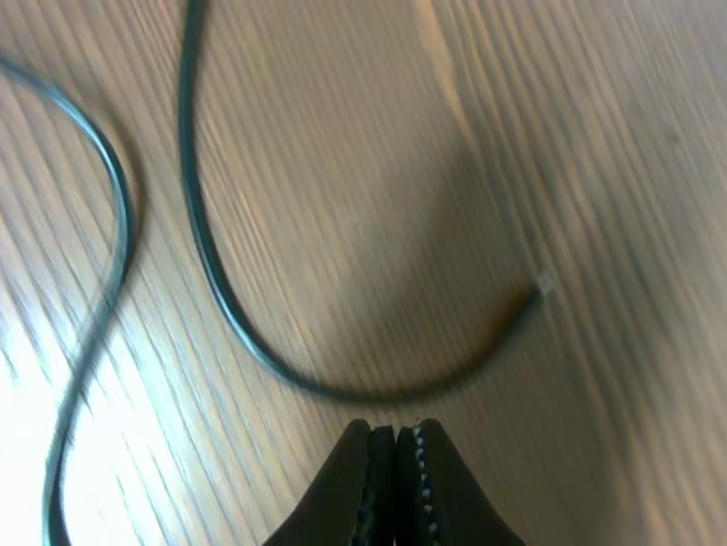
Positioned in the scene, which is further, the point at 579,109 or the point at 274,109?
the point at 579,109

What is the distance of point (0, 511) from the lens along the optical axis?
0.154m

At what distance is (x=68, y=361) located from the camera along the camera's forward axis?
162mm

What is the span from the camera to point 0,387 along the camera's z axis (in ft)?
0.516

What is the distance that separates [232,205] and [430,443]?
0.123 meters

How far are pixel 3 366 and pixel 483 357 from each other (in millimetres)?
163

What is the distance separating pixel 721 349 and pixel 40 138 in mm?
292

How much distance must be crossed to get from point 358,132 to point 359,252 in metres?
0.046

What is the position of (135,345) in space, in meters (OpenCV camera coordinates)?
(-0.075, 0.024, 0.167)

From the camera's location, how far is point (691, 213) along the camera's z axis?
22.4 centimetres

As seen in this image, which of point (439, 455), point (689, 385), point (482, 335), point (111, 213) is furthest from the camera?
point (689, 385)

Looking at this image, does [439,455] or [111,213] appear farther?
[111,213]

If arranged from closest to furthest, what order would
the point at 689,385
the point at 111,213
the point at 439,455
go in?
the point at 439,455
the point at 111,213
the point at 689,385

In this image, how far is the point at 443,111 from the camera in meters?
0.199

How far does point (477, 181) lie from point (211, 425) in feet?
0.447

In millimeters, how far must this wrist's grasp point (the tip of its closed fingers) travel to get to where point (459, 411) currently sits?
102

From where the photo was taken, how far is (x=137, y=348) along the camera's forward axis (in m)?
0.167

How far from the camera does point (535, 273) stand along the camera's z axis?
20.2cm

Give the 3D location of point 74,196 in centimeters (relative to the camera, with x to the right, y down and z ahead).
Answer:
(-9.4, -2.5, 16.7)

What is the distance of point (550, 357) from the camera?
201 millimetres

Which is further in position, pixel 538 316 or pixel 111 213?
pixel 538 316

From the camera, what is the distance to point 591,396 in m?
0.203

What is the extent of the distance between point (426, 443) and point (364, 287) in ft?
0.354

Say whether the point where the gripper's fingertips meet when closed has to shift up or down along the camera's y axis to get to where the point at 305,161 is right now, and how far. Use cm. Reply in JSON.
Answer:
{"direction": "up", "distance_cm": 7.5}

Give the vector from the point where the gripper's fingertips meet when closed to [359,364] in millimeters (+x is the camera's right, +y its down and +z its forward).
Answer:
(-6, 0, 88)

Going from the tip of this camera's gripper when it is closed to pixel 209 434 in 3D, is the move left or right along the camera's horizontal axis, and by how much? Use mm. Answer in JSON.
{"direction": "left", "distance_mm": 57}

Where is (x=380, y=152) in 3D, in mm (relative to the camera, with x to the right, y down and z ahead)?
(7, -47, 192)
